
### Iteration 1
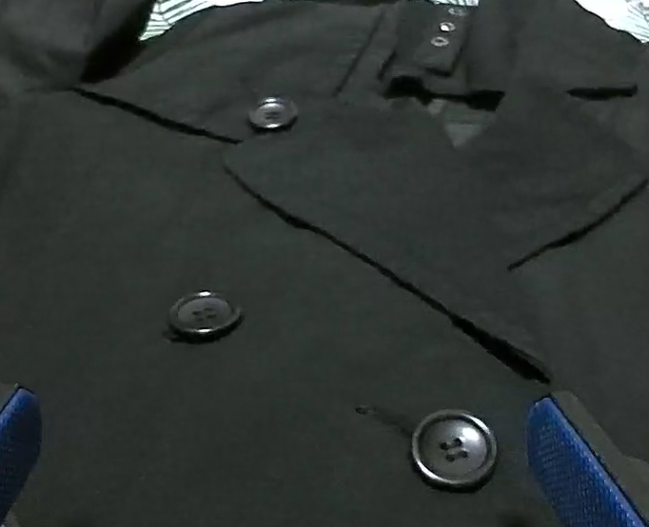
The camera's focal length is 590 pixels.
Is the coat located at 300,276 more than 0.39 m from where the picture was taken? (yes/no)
no

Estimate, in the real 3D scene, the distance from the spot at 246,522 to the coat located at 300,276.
about 0.088 m

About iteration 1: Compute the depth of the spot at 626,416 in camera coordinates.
about 0.149 m

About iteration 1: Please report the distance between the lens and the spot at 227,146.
about 0.245 m


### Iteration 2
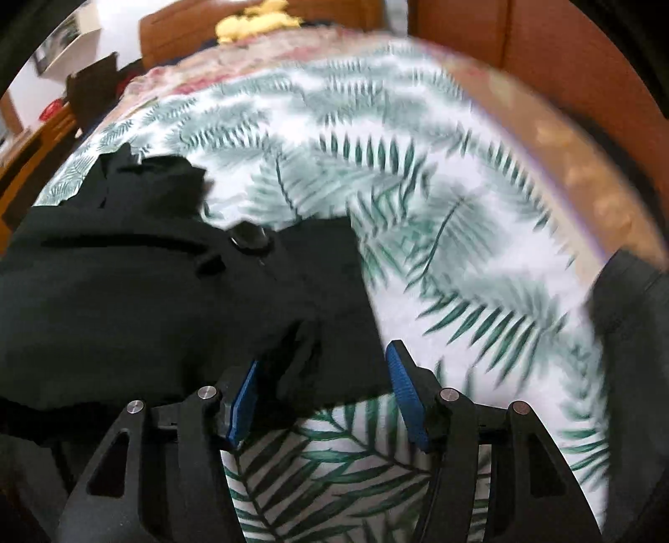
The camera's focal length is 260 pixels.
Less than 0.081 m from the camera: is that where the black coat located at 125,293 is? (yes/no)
no

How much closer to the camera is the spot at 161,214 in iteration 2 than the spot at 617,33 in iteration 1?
0.144 m

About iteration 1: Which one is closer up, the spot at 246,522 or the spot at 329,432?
the spot at 246,522

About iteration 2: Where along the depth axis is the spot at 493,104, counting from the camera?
about 0.233 m

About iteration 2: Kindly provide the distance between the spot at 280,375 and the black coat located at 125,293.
about 0.106 m

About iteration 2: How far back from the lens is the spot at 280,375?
about 0.117 m

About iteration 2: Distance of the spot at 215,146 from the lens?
about 0.254 m

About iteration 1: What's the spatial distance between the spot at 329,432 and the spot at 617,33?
about 0.308 m

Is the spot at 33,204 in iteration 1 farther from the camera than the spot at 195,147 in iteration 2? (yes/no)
no

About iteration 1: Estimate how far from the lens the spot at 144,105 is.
about 0.262 m

